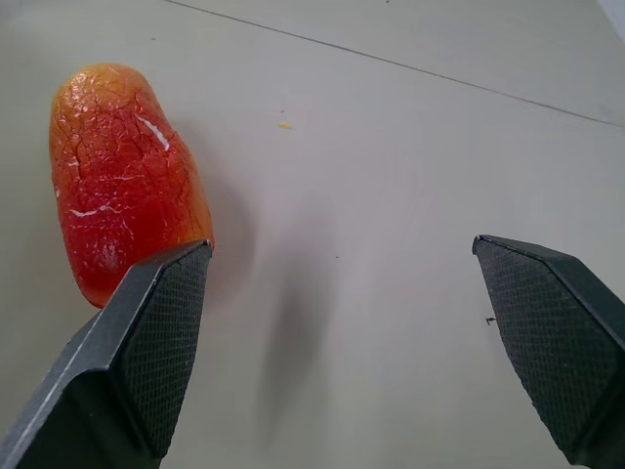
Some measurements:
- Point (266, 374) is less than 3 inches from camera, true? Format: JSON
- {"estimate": false}
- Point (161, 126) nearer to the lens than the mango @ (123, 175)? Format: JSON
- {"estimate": false}
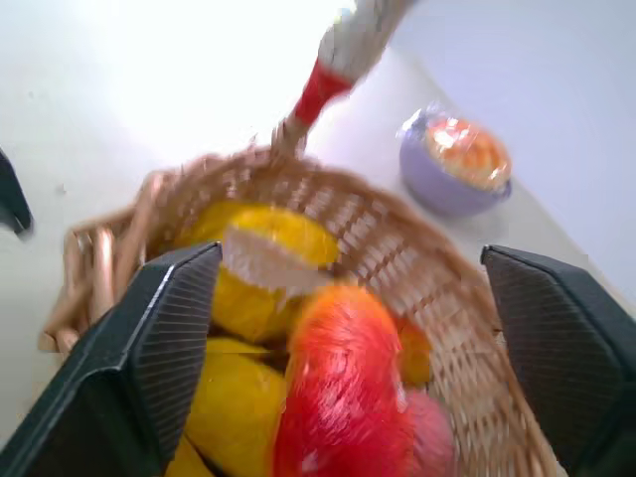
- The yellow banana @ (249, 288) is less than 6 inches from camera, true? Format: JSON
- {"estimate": false}
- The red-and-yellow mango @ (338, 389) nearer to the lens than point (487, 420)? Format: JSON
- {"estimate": true}
